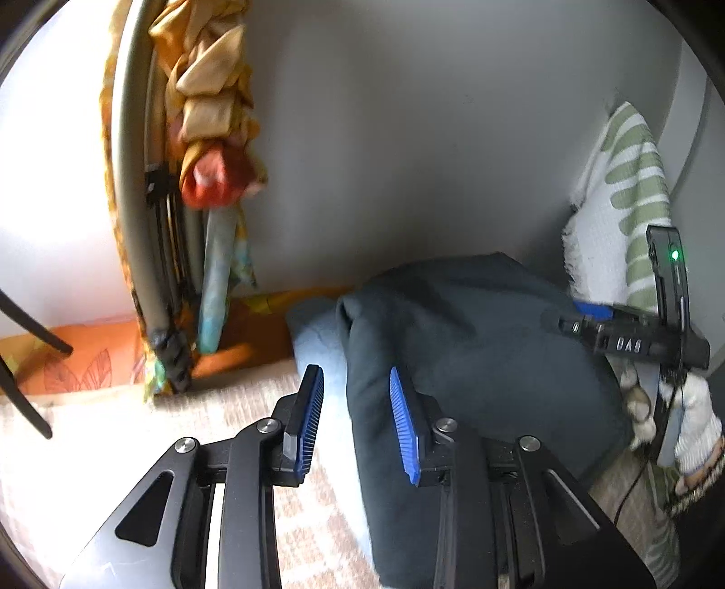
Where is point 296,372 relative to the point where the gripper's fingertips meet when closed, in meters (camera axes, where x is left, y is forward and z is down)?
(0.050, 0.088, 0.023)

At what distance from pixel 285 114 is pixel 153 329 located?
0.510 ft

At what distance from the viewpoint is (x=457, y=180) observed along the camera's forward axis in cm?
23.7

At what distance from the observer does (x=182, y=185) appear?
98 millimetres

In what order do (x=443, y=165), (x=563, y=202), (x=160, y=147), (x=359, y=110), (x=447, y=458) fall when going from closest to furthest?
(x=447, y=458), (x=160, y=147), (x=359, y=110), (x=443, y=165), (x=563, y=202)

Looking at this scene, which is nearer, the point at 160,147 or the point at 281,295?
the point at 160,147

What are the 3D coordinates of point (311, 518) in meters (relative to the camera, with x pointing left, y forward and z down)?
(0.032, 0.144, 0.146)

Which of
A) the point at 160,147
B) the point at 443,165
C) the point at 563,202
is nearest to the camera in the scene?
the point at 160,147

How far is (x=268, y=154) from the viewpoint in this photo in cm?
16.1

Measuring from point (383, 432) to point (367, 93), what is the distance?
0.219 meters

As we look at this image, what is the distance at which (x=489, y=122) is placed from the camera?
196 millimetres

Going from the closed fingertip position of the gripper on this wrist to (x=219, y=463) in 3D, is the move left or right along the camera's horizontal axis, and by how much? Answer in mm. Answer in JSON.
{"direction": "left", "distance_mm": 40}

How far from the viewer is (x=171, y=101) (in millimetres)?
74

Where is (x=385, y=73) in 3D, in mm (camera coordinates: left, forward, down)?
(-18, 141, -153)

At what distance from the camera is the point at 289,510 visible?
145mm

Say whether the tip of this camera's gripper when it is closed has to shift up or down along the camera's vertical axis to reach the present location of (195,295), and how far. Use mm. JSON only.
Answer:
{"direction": "up", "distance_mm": 39}

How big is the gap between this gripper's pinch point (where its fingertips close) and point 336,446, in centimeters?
7.4

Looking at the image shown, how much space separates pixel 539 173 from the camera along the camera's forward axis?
266 millimetres

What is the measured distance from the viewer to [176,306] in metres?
0.153

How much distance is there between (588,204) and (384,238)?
0.352 metres

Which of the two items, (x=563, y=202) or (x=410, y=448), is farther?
(x=563, y=202)

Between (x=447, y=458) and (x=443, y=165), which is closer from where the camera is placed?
(x=447, y=458)

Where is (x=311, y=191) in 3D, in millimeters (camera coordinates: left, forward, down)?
(35, 196, -82)

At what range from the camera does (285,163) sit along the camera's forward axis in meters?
0.171

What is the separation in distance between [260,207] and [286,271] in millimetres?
70

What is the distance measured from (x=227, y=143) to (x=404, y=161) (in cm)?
14.9

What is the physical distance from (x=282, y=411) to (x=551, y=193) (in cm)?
41.0
